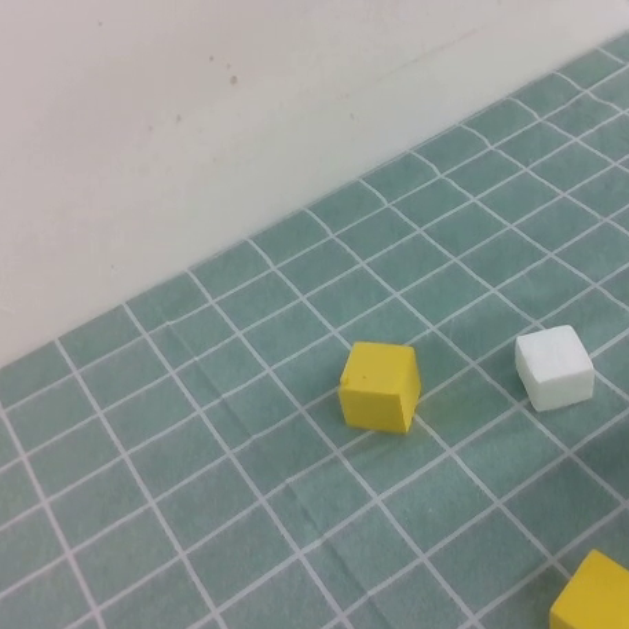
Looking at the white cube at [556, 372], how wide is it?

0.039 m

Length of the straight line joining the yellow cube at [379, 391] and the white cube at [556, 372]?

0.096 m

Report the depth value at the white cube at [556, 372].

0.452 m

